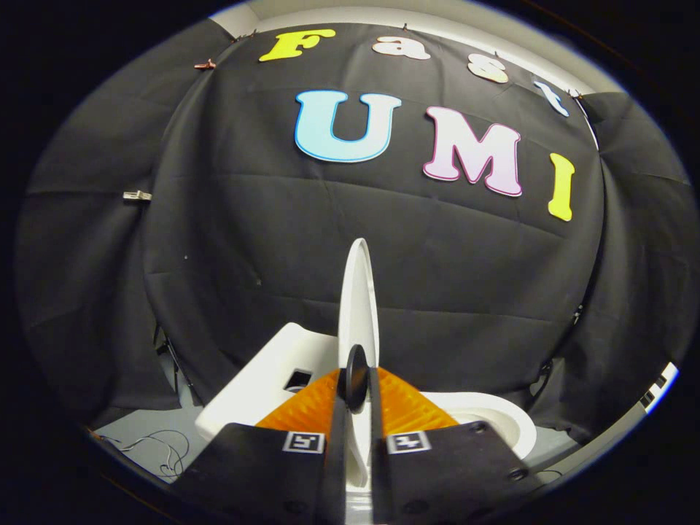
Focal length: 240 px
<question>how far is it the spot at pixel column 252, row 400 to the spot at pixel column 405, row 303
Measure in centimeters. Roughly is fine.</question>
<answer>Straight line: 54 cm.</answer>
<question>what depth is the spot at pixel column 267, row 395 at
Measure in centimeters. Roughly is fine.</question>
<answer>The camera is 25 cm from the spot at pixel column 267, row 395.</answer>
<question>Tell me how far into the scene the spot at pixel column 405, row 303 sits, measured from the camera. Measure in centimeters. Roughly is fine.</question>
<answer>68 cm from the camera.</answer>
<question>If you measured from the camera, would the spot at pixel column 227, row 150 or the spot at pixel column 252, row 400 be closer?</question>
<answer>Looks like the spot at pixel column 252, row 400.</answer>
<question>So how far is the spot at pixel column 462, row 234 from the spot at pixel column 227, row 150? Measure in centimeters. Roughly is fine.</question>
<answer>Looks like 79 cm.</answer>
